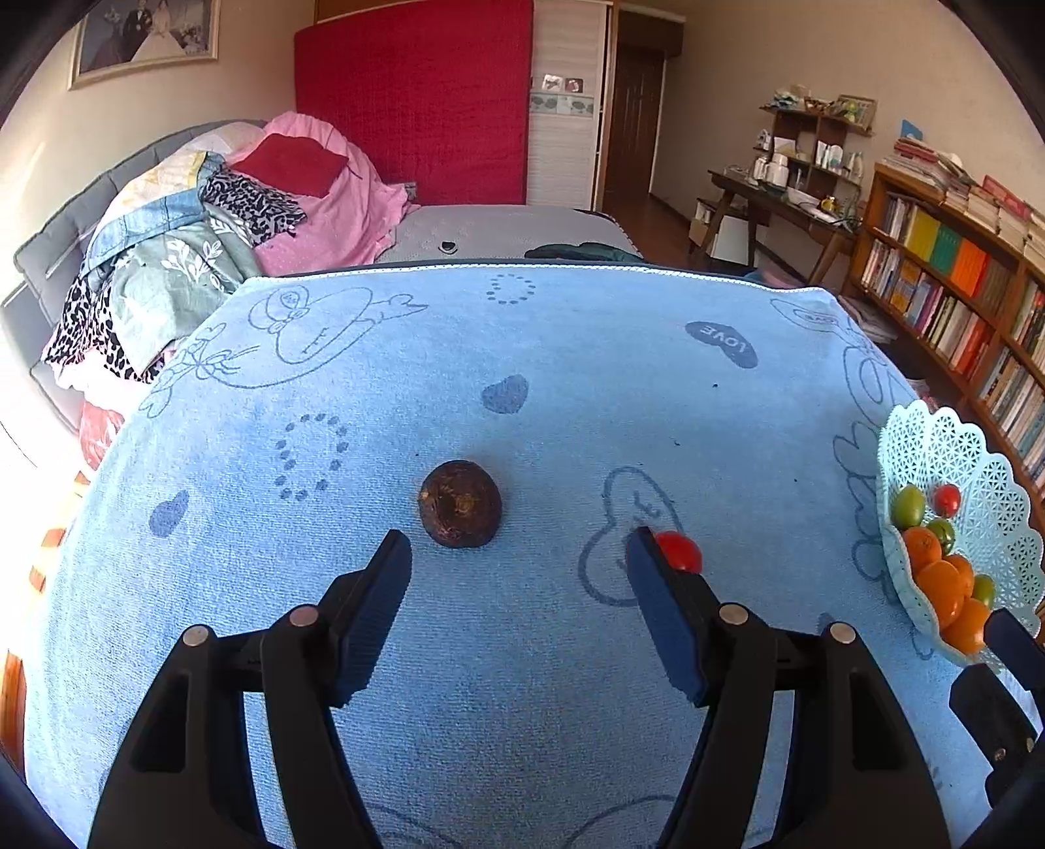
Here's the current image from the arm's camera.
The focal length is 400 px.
If an outpainting tool extended the scene outward past the dark brown round wrinkled fruit near (459, 503), away from the small red cherry tomato near (680, 550), which border would grow, right or left?
A: left
B: right
A: left
If the dark brown round wrinkled fruit near (459, 503) and the small red cherry tomato near (680, 550) swapped places, on which side of the dark brown round wrinkled fruit near (459, 503) would the small red cherry tomato near (680, 550) then be in the image, left or right?
A: right
B: left
B: left
